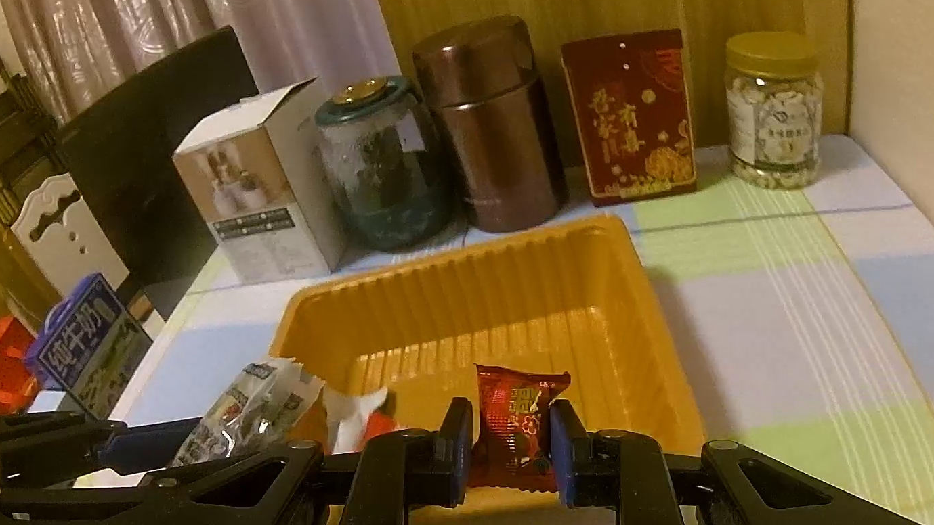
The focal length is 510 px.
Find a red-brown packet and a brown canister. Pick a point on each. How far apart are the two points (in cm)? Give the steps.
Red-brown packet: pixel (513, 400), depth ≈ 14.3 cm
Brown canister: pixel (479, 80), depth ≈ 41.5 cm
Difference in the image plane ≈ 21.7 cm
Depth difference = 41.5 - 14.3 = 27.2 cm
Distance = √(difference in the image plane² + depth difference²) = √(21.7² + 27.2²) = 34.8 cm
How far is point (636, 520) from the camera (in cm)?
6.6
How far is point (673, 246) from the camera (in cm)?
42.9
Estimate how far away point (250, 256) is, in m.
0.522
